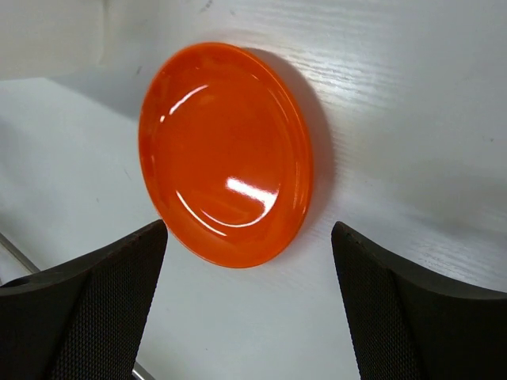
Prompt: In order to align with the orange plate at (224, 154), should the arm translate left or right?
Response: left

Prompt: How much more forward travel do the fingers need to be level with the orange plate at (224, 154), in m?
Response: 0.075

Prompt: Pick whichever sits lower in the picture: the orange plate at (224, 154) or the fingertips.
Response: the fingertips

